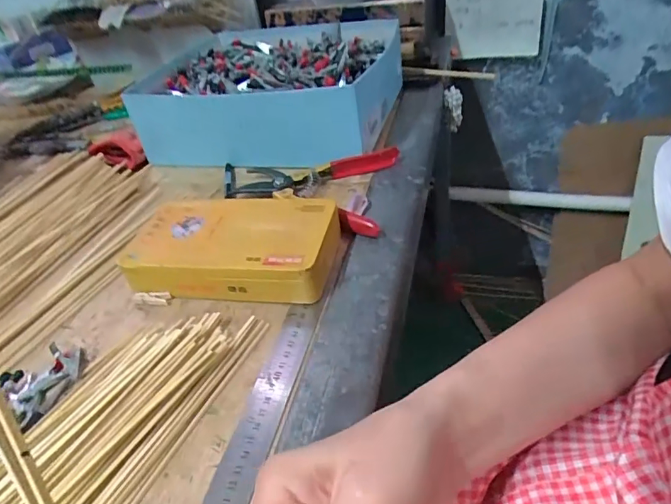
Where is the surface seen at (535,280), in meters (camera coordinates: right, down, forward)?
(0.536, 0.075, 1.271)

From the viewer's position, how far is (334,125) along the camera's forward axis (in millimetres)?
605

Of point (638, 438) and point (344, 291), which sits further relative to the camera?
point (344, 291)

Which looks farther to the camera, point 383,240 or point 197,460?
point 383,240

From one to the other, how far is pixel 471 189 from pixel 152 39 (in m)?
0.738

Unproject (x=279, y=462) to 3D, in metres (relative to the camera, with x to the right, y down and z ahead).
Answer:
(-0.025, 0.092, 0.208)

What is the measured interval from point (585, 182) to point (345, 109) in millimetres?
817

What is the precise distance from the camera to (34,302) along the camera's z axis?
44.4 cm

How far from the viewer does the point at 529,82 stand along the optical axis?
1.012 meters

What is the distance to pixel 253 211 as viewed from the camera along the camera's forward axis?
452 millimetres

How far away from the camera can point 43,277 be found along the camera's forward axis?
0.465 metres

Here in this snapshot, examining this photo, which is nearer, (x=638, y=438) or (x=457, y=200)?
(x=638, y=438)

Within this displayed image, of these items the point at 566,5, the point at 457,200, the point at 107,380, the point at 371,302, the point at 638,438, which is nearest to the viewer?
the point at 638,438

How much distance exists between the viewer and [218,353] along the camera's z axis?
1.133ft

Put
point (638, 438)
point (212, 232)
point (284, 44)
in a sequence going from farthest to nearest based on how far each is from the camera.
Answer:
point (284, 44), point (212, 232), point (638, 438)

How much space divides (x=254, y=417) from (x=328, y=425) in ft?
0.170

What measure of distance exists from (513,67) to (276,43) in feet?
1.791

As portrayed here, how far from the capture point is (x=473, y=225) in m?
1.175

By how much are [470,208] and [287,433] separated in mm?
933

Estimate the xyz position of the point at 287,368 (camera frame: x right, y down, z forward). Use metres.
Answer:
(-0.035, 0.086, 0.351)

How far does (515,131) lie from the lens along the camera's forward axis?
1069 millimetres

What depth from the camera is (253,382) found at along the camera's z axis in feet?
1.135

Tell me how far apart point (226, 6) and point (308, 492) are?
0.936 m
